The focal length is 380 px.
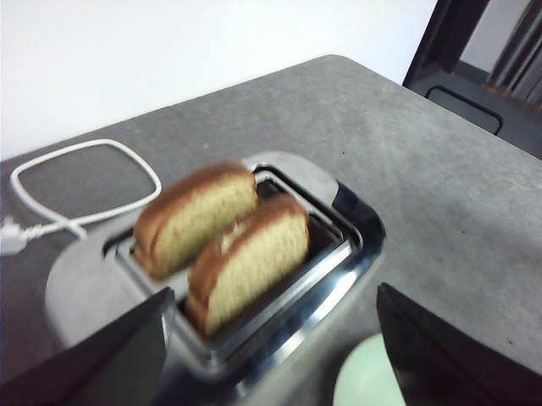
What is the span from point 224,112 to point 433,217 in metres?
0.43

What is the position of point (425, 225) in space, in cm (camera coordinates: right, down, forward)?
(24.1, 3.6, 62.8)

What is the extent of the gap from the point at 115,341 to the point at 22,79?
1.817ft

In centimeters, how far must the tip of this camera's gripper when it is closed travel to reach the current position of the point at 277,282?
17.2

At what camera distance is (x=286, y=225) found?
0.27 m

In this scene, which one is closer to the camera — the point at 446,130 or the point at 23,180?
the point at 23,180

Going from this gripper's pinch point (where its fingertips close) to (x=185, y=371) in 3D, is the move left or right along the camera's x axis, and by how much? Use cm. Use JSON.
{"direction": "left", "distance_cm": 5.3}

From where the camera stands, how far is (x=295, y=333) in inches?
9.78

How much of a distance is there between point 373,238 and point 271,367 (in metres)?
0.14

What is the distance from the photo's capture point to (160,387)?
21.1cm

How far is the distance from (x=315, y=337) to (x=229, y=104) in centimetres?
59.4

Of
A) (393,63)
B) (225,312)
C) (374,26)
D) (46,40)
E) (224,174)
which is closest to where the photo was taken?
(225,312)

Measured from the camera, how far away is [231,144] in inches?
26.92

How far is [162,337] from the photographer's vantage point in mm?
110

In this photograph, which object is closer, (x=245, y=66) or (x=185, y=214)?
(x=185, y=214)

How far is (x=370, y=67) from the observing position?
1.33 m

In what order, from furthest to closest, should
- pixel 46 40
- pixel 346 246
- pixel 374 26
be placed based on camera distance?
pixel 374 26 → pixel 46 40 → pixel 346 246

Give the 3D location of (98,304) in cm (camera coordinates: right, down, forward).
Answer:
(-11.0, 6.2, 23.8)

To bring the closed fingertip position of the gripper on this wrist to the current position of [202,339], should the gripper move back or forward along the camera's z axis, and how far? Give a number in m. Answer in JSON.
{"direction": "forward", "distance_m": 0.112}

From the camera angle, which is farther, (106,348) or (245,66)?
(245,66)

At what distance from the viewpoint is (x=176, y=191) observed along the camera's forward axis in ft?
0.86

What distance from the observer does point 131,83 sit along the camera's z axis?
2.101 ft

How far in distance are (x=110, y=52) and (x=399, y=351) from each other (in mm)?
616

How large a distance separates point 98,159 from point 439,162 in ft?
2.04

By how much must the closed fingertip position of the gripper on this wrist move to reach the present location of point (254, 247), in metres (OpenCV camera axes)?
(-0.016, -0.001, 0.125)

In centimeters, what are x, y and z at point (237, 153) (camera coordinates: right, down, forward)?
(-6.9, -8.7, 66.7)

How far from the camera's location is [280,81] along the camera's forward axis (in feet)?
2.93
